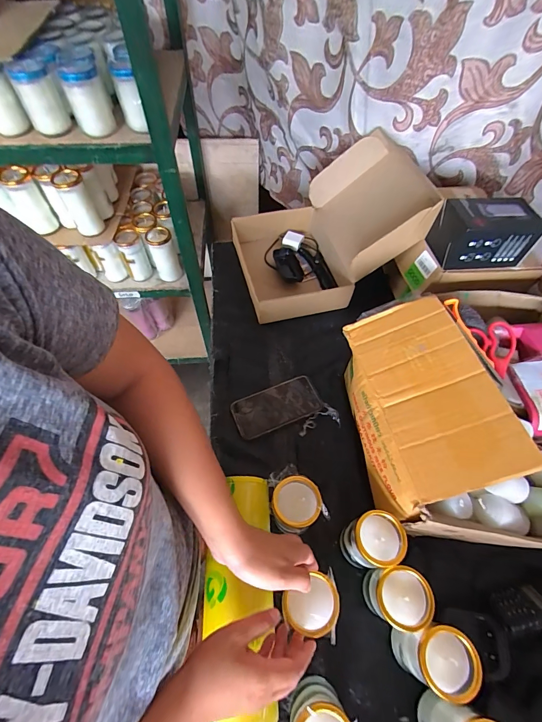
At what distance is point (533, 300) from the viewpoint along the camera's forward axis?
58.0cm

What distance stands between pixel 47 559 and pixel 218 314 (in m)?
0.620

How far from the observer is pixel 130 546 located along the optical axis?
0.698 feet

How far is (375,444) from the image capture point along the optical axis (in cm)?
48.5

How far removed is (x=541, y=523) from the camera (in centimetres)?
44.5

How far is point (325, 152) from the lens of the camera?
85.9 cm

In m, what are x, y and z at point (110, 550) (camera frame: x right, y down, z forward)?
(-0.094, 0.111, 0.199)

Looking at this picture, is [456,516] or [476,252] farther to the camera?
[476,252]

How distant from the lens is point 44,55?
585 millimetres

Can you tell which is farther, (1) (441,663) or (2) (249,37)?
(2) (249,37)

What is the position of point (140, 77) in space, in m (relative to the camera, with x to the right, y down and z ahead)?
(-0.212, -0.463, 0.554)

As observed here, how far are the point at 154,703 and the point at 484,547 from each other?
0.473m

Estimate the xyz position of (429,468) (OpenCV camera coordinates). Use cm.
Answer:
(19.7, 13.3, 42.2)

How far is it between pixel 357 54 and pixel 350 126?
0.414 ft

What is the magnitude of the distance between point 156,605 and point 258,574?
97mm

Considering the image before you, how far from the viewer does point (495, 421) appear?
41.9 centimetres

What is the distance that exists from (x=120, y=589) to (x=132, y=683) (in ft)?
0.468

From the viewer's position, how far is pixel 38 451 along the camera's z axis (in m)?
0.172

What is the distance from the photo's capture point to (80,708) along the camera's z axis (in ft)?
0.584

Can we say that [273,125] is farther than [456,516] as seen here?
Yes

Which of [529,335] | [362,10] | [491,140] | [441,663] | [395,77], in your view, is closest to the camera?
[441,663]

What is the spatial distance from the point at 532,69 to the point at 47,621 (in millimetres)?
998

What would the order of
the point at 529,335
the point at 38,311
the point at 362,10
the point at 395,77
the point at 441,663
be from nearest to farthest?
the point at 38,311 < the point at 441,663 < the point at 529,335 < the point at 362,10 < the point at 395,77
